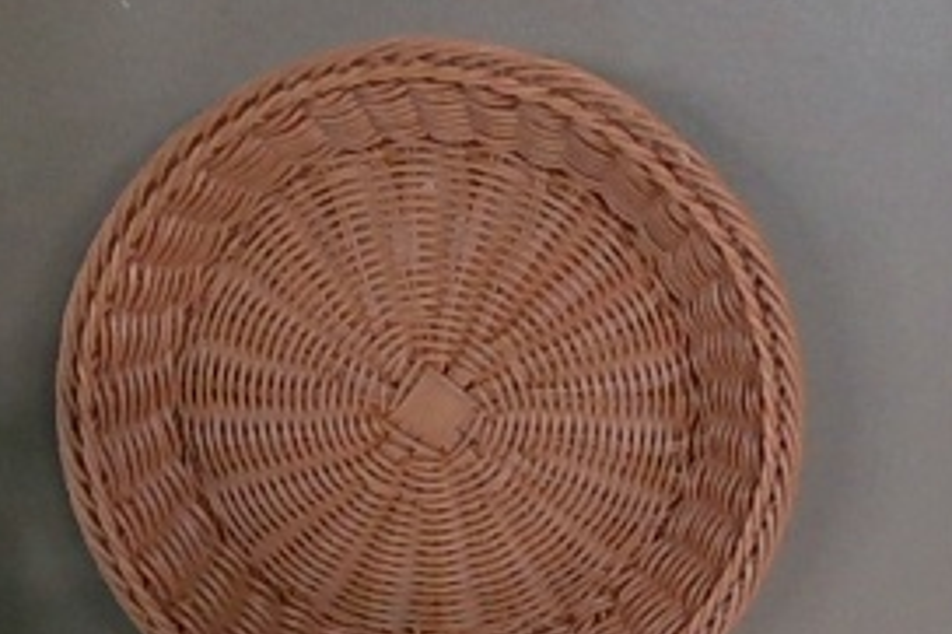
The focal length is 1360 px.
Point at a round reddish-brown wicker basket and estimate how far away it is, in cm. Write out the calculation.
Position in the image: (435, 383)
Endpoints: (61, 404), (799, 404)
Apparent span = 799 - 61 = 738 px
Physical span ~ 28.8 cm
Distance = focal length * physical span / apparent span = 1360 * 28.8 / 738 = 53.1 cm
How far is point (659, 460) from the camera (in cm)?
57.3
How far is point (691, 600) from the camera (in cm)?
55.8
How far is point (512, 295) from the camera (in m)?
0.554
